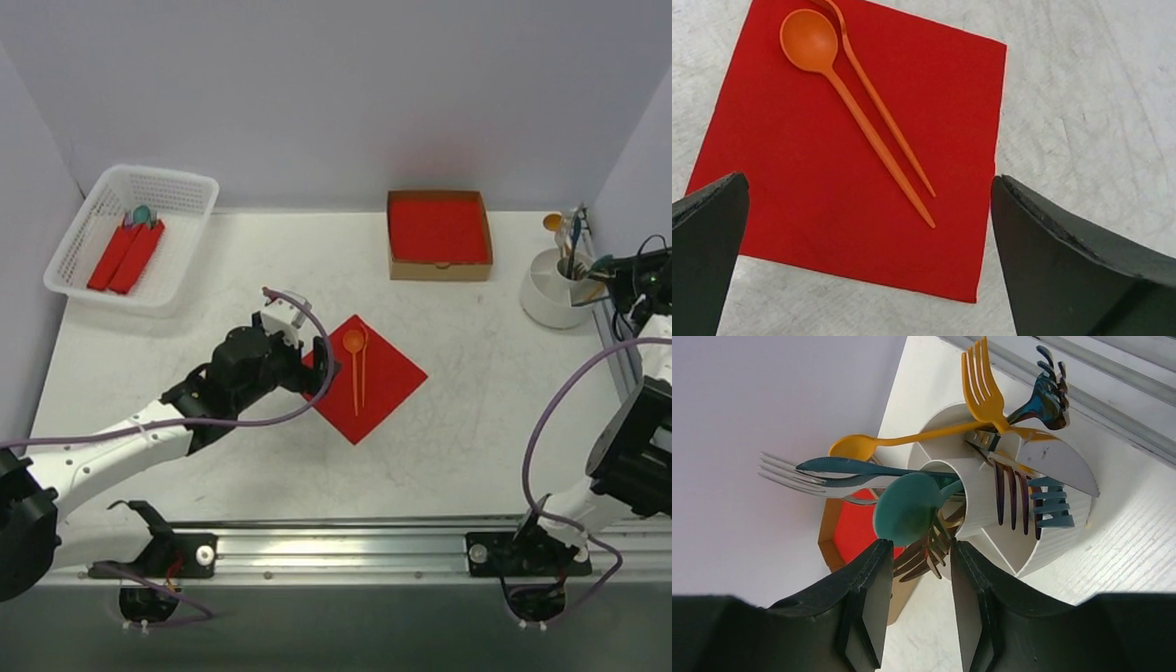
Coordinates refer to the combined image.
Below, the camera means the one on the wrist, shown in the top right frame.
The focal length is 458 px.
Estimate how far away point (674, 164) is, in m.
0.285
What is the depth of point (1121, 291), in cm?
6.9
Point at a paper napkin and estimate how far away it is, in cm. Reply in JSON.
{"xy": [786, 179], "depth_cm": 29.6}
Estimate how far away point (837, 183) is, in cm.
30.3
